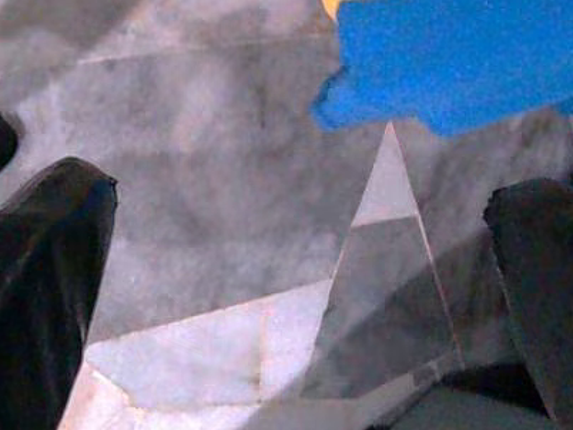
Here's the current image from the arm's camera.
Work out how far the spot at pixel x=280, y=219 is from the camera's viewpoint. In centimeters, please. -> 70.1 cm
Distance, the spot at pixel x=372, y=255 to the spot at pixel x=194, y=141, in centimeters? -> 28.9 cm
Depth reading at the spot at pixel x=158, y=154, in centimeters? -> 62.5 cm
which is deeper the spot at pixel x=372, y=255 or the spot at pixel x=195, y=301 -> the spot at pixel x=372, y=255
does the spot at pixel x=194, y=141 exceed 100 cm in distance from the camera
Write 1 for yes and 0 for no. -> 0
Determine the distance from the spot at pixel x=178, y=64 to the spot at pixel x=280, y=219. In centimeters, please. -> 21.9 cm
What's the depth of the spot at pixel x=178, y=64 in this frame, in centimeters? -> 61.6 cm
